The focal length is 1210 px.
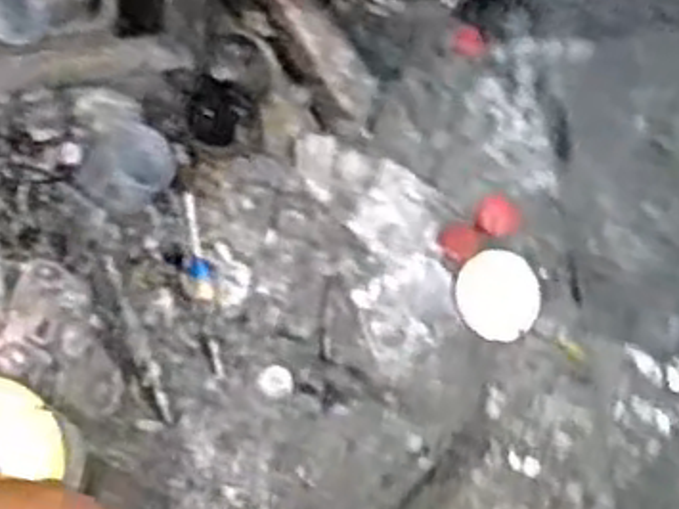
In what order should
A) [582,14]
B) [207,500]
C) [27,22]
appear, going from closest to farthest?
[27,22]
[207,500]
[582,14]

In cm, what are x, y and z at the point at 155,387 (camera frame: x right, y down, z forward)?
(-21.8, 15.8, 141.9)

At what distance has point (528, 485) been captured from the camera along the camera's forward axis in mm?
1451

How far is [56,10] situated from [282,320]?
460mm

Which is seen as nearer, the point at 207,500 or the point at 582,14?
the point at 207,500

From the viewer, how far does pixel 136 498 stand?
1.40m

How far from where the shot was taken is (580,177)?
5.087 ft

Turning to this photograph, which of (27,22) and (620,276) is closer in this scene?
(27,22)

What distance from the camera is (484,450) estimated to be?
1448mm

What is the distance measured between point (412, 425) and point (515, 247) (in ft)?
0.81

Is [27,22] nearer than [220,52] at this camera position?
Yes

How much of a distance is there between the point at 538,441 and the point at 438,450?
0.12 meters

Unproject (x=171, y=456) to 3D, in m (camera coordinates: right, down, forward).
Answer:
(-0.198, 0.238, 1.407)

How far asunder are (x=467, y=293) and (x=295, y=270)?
0.687ft

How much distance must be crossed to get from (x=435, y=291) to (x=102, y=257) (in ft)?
1.32

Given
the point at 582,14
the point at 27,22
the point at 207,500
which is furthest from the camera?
the point at 582,14

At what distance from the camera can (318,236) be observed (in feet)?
4.91

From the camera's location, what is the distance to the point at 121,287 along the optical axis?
1421mm

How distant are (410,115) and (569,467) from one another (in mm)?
463

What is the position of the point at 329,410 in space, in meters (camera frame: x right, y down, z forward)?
(-0.012, 0.186, 1.440)

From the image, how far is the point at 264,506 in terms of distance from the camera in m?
1.40

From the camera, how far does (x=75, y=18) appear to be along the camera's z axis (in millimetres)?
1267

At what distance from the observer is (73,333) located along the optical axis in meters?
1.44
